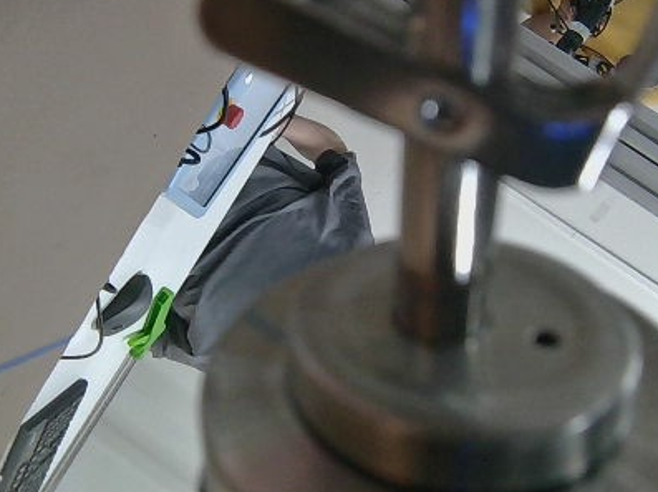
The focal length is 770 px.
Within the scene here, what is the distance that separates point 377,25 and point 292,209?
60.92 inches

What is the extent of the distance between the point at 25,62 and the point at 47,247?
189mm

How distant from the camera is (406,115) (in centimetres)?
11.2

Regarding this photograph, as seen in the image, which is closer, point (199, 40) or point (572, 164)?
point (572, 164)

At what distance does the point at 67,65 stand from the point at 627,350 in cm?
35.9

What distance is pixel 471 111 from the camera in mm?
110

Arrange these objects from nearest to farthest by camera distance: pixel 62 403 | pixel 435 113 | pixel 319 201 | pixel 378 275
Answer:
pixel 435 113
pixel 378 275
pixel 62 403
pixel 319 201

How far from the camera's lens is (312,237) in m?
1.671

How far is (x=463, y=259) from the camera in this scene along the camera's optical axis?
0.399 feet

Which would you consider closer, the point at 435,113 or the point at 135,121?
the point at 435,113

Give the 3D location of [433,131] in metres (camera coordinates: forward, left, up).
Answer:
(0.112, -0.015, 0.017)

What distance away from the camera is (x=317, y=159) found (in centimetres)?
172.4

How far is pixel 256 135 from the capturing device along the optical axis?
1.116 m

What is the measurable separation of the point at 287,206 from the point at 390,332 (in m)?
1.530

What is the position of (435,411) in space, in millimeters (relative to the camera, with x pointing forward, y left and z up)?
(113, -16, -24)

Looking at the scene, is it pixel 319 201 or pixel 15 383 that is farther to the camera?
pixel 319 201

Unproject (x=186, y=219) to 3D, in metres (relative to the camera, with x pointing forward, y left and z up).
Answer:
(1.183, 0.220, 0.041)

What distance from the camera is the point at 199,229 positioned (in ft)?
4.242

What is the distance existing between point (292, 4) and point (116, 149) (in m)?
0.448

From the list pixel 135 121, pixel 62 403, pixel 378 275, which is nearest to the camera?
pixel 378 275

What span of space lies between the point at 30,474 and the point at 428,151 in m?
1.257

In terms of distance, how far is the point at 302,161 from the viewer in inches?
67.69

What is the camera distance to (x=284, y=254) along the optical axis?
1.647 m
